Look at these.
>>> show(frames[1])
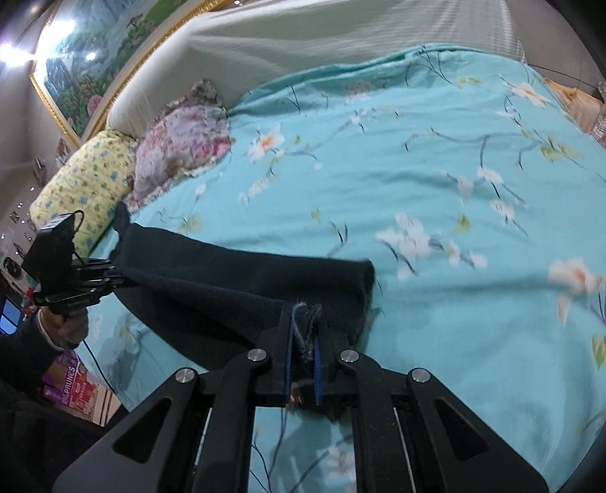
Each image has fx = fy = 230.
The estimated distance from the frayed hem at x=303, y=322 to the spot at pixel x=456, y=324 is 3.8 in.
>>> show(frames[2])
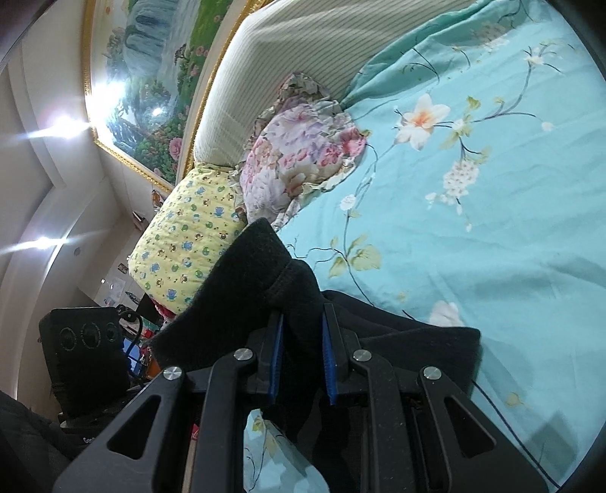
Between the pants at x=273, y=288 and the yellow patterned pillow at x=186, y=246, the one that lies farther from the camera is the yellow patterned pillow.
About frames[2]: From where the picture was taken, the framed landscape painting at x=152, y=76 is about 26.9 in away.
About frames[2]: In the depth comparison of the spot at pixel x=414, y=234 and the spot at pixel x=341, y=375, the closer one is the spot at pixel x=341, y=375.
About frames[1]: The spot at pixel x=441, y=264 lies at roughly 5.6 in from the camera.
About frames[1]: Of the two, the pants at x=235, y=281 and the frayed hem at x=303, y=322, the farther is the pants.
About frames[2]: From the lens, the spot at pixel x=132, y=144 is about 45.6 in away.
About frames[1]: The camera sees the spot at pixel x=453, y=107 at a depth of 9.5 in.
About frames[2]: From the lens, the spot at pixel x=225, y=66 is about 18.0 in away.
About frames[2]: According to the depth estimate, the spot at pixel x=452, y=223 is 6.3 in from the camera.
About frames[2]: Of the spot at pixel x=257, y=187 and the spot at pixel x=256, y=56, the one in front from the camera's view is the spot at pixel x=256, y=56.
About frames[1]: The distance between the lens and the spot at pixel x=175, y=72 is 17.8 in.
